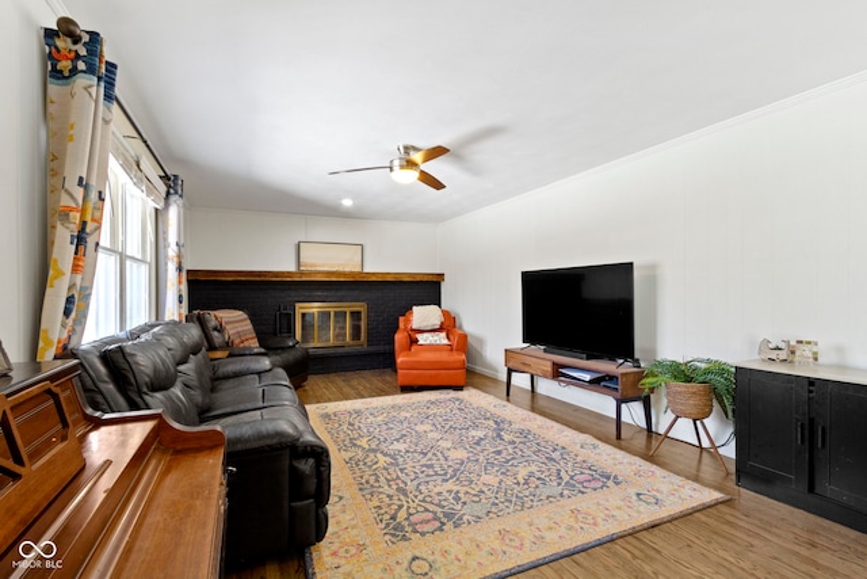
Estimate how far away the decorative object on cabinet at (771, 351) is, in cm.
253.4
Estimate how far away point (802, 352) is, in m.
2.445
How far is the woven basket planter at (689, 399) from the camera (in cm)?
266.0
